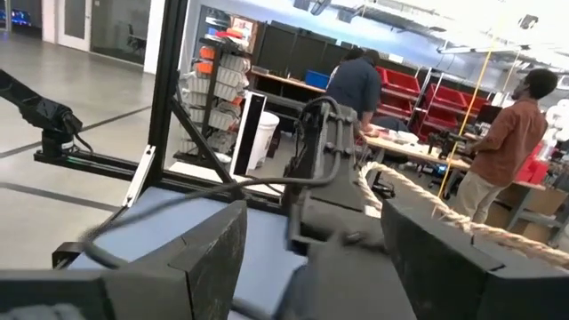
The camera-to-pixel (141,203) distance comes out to 0.62m.
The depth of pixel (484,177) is 2.06m.
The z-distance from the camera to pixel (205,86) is 2.42m.
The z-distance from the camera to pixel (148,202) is 0.63m.
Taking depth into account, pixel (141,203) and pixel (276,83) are 3.34m apart.
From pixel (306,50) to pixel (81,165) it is 3.67m.
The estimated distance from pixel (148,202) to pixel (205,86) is 1.97m.
